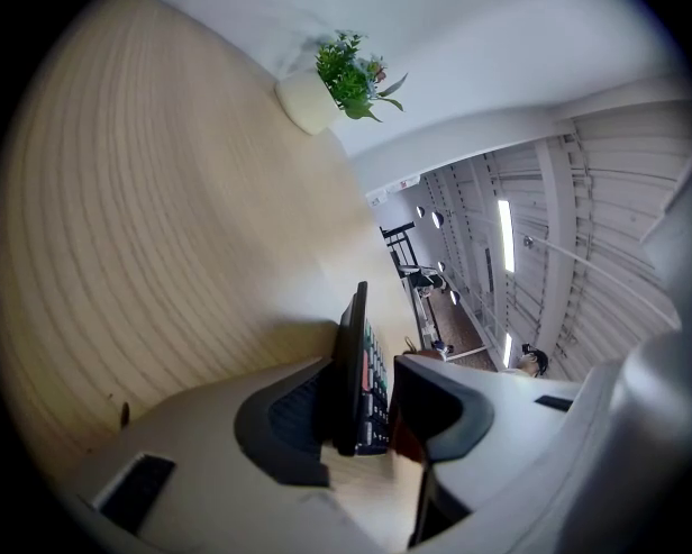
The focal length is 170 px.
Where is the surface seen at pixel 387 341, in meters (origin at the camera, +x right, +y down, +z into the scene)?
(0.078, 0.124, 0.308)

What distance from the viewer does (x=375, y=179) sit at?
45.03 inches

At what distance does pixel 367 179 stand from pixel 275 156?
1186 mm

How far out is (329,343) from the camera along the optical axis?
5.86 inches

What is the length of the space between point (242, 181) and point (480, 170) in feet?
13.640

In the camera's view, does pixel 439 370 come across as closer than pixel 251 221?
Yes

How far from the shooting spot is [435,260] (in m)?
5.206

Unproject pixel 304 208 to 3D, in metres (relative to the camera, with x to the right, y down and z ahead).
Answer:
(-0.049, -0.080, 0.189)

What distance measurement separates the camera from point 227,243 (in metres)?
0.087

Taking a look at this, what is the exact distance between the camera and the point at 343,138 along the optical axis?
2.188ft

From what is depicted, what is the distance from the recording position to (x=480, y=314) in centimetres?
421.6

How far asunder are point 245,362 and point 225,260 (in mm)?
55

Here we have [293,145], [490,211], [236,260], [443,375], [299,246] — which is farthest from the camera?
[490,211]

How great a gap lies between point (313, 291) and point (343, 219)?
20.2 centimetres

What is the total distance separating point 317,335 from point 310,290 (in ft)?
0.132

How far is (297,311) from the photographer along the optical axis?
125 mm

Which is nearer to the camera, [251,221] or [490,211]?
[251,221]

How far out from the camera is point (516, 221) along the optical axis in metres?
2.147

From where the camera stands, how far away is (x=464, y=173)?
3.248 m

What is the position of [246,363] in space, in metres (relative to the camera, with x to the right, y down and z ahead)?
(-0.051, 0.044, 0.075)

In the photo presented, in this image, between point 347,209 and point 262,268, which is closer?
point 262,268

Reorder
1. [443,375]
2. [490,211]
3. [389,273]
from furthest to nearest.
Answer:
[490,211], [389,273], [443,375]
